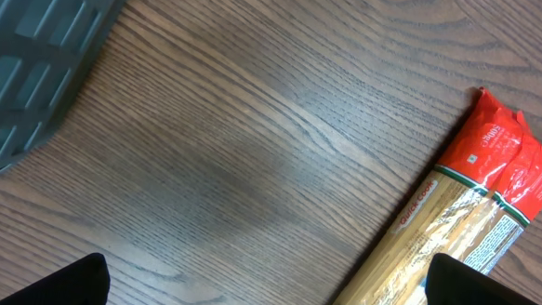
How far must you still advance to be level with the pasta package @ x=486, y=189? In inches, please. Return JSON. Answer: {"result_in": 4.6}
If I wanted my jaws lined up with the pasta package, how far would I slide sideways? In inches, please. Return JSON. Use signs: + is left. Answer: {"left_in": -6.4}
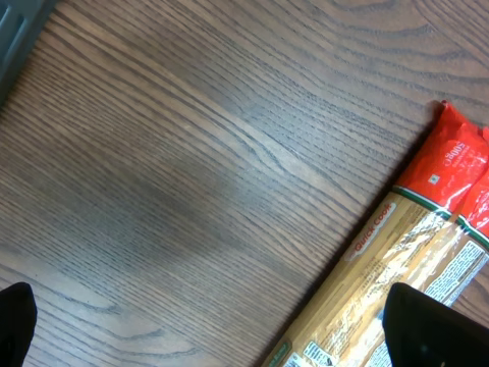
How far must you still advance to be level with the pasta package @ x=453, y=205? In inches, please. Return JSON. Answer: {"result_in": 4.7}
If I wanted my jaws lined up with the pasta package, how far would I slide sideways? In inches, please. Return JSON. Count left as positive. Answer: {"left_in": -6.5}
